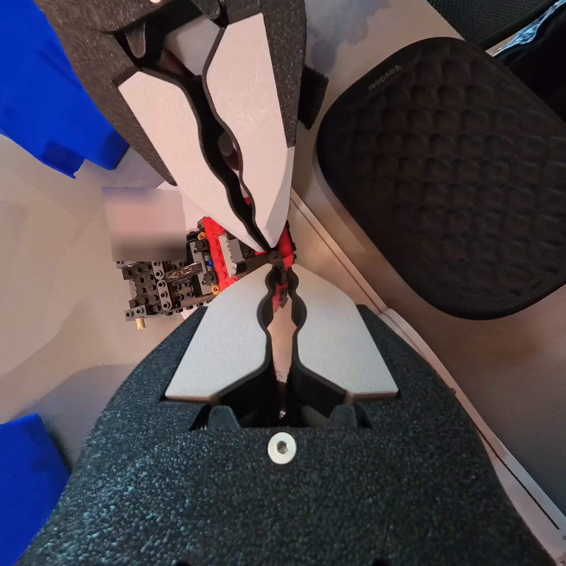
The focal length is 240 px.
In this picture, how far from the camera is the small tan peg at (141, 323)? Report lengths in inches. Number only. 6.7
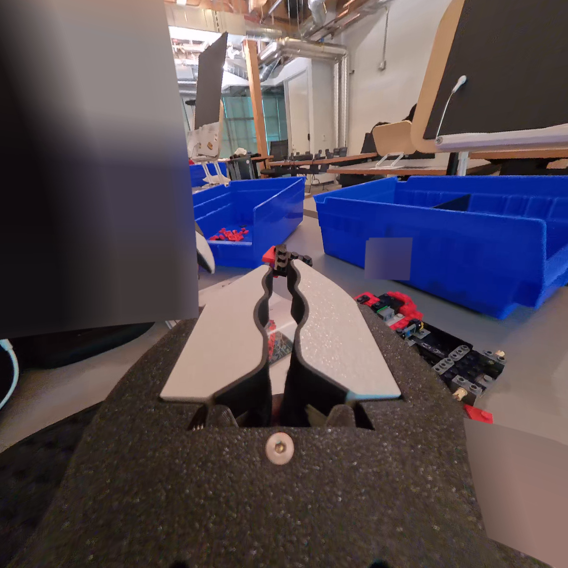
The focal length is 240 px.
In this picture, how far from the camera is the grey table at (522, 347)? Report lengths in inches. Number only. 8.3
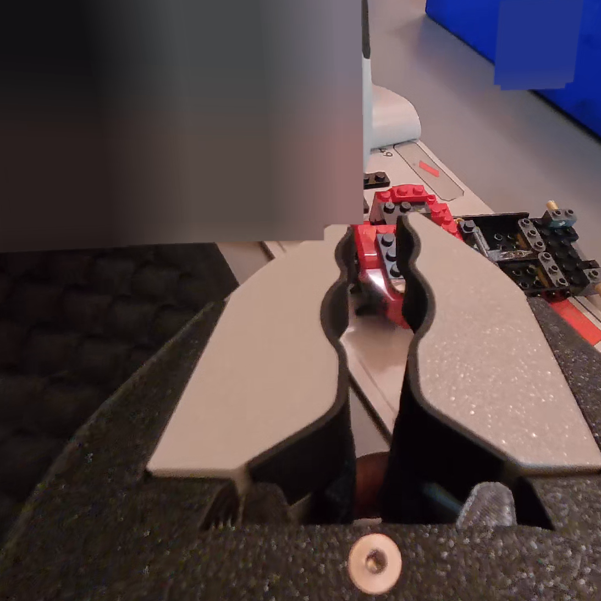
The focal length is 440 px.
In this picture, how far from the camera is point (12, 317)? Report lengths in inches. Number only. 6.6
